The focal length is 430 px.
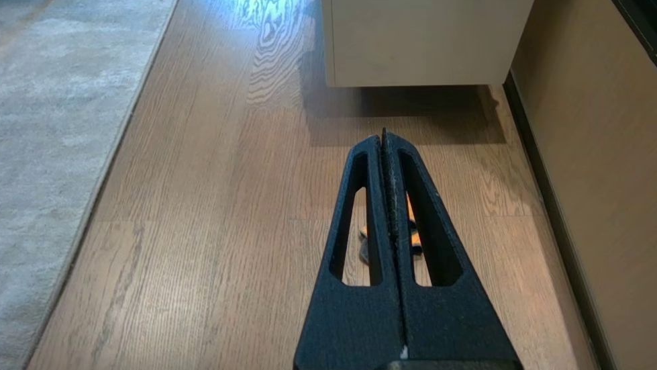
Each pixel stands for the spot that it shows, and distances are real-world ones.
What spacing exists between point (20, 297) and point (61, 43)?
2.493 ft

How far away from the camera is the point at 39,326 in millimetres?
750

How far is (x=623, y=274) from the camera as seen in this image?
0.613 metres

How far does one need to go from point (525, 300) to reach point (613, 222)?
7.96 inches

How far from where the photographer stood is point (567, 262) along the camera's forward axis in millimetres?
766

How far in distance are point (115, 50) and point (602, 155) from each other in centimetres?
119.3

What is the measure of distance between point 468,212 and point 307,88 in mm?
501

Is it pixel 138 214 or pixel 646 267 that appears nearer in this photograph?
pixel 646 267

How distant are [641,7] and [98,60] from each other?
1212 mm

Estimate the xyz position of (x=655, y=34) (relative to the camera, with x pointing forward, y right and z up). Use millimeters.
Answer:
(532, 428, 197)

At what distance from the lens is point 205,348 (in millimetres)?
723

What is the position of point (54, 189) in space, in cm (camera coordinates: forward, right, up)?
(91.5, -57.5, -0.7)

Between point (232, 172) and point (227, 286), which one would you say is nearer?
point (227, 286)

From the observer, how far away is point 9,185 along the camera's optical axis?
0.925m

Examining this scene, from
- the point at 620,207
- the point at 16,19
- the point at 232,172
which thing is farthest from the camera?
the point at 16,19

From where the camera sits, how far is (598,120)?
26.01 inches

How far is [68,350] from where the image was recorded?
734 millimetres

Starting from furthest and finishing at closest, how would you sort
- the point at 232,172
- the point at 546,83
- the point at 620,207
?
the point at 232,172
the point at 546,83
the point at 620,207

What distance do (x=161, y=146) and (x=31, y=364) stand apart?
471 mm

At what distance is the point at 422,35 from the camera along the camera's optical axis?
805mm

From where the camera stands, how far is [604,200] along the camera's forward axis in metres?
0.651

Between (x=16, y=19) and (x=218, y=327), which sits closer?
(x=218, y=327)

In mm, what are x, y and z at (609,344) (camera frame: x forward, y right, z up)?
(652, 434, -246)
